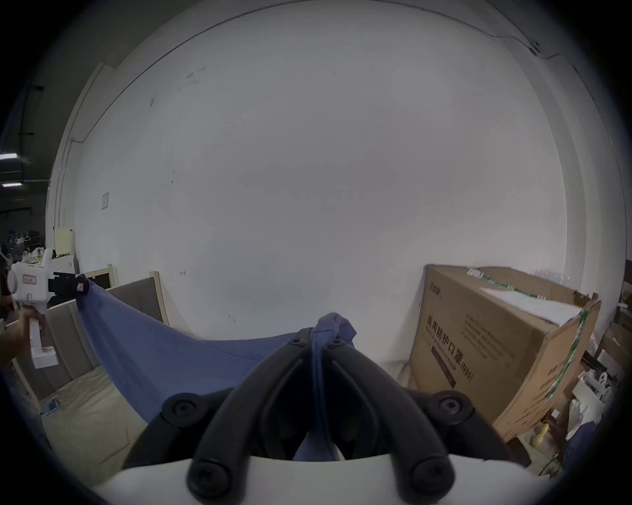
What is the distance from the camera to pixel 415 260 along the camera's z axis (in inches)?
28.62

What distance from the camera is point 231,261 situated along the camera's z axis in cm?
84.9

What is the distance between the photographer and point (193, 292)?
0.914m

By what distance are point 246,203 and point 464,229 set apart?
3.300ft

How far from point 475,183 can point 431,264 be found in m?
0.454

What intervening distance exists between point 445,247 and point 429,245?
0.086 m

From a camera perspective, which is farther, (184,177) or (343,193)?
(184,177)

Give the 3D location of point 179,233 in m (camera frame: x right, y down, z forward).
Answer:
(-0.772, -0.110, 0.881)

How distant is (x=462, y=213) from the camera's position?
2.166 feet

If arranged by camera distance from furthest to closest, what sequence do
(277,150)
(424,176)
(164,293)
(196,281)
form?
(164,293), (196,281), (277,150), (424,176)

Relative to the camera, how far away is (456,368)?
0.376m

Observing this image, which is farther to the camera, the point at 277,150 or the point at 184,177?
the point at 184,177

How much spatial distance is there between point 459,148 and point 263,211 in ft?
3.182

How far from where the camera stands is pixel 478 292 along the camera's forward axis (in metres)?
0.360

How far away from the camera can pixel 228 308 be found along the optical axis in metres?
0.885

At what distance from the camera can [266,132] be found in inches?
29.42

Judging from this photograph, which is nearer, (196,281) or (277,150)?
(277,150)

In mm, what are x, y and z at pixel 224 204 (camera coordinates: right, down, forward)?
(-438, -233, 818)

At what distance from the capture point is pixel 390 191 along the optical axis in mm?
706

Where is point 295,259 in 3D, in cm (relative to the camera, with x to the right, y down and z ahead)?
(-8.8, 2.7, 80.1)

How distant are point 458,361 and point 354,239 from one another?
587 millimetres

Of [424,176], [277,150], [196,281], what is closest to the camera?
[424,176]

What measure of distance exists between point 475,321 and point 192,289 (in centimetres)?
125.7
